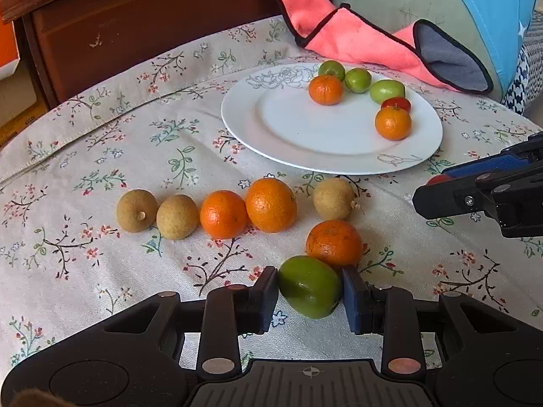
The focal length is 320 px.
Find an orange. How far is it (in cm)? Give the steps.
Location: (334, 243)
Endpoints: (310, 231), (362, 254)
Size in pixels = √((362 − 310)² + (254 − 231)²) = 57 px
Real size ≈ 3.1 cm
Distance from the camera = focal length × real size ÷ size in pixels = 320 × 3.1 ÷ 57 = 17.4 cm
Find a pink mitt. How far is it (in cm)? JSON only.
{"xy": [354, 35], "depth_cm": 41.0}
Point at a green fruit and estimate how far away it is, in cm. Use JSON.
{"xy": [310, 292], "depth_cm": 13.7}
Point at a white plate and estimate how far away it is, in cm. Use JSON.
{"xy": [295, 132], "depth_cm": 26.6}
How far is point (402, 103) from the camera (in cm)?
28.6
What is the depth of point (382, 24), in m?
0.445
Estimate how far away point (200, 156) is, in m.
0.243
